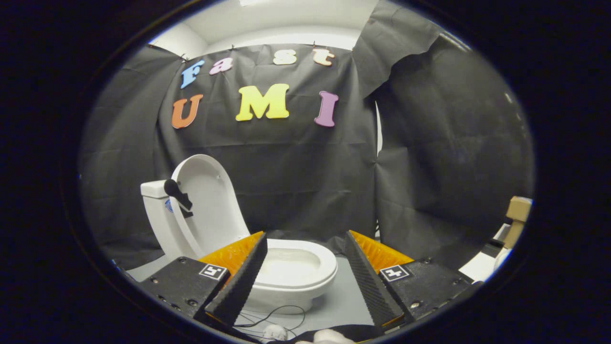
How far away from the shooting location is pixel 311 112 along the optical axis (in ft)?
3.383

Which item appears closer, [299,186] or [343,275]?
[343,275]

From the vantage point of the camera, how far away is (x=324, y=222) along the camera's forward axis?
1.170 meters

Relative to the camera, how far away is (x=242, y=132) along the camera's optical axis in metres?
0.983

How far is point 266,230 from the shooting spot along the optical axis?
3.865ft

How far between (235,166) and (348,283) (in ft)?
3.912

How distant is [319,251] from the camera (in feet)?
1.748

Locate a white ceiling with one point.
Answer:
(286, 19)

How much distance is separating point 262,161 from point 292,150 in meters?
0.235

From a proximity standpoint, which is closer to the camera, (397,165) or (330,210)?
(397,165)

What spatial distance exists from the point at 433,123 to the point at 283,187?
103.6 cm

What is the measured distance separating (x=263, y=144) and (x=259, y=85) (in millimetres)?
543

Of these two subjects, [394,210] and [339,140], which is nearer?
[394,210]

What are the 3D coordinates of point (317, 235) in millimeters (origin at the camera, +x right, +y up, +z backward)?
(61, -579, -1181)

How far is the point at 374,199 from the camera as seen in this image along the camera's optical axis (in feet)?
3.388

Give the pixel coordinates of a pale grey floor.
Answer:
(344,298)

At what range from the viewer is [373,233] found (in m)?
1.071

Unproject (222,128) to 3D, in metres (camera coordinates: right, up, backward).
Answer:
(-0.641, 0.387, -0.952)

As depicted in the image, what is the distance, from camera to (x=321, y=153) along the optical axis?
110.5 cm
